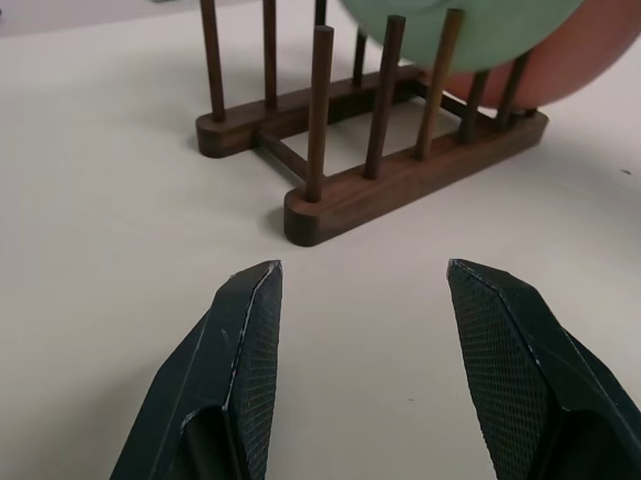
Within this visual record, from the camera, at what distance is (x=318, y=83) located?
176 mm

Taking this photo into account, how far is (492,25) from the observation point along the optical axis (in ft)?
0.674

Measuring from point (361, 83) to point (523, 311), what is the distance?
0.272 meters

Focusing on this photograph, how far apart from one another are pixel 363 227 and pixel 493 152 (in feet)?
0.362

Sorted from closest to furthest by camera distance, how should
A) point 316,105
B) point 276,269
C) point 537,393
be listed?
point 537,393
point 276,269
point 316,105

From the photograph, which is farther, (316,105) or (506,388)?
(316,105)

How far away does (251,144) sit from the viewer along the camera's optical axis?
27.1 cm

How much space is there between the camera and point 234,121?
0.868 feet

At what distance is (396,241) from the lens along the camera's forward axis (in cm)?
21.6

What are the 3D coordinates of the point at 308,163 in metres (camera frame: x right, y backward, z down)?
(-0.005, -0.197, -0.035)

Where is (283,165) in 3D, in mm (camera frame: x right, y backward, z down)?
(-22, -260, -44)

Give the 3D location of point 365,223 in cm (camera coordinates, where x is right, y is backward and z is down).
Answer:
(2.3, -22.5, -0.8)

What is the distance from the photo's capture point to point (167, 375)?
6.5 cm

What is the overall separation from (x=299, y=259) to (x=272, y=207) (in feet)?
0.133

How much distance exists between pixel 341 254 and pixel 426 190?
73 millimetres

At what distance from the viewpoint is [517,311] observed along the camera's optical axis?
0.072 meters

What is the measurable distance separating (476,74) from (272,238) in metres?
0.146

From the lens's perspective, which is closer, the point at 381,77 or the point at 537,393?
the point at 537,393

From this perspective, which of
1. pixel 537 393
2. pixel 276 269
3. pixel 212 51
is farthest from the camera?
pixel 212 51

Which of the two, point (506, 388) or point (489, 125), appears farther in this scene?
point (489, 125)

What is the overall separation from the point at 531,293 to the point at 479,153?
0.206 metres

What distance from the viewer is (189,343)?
0.069 metres

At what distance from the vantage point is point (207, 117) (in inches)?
10.50
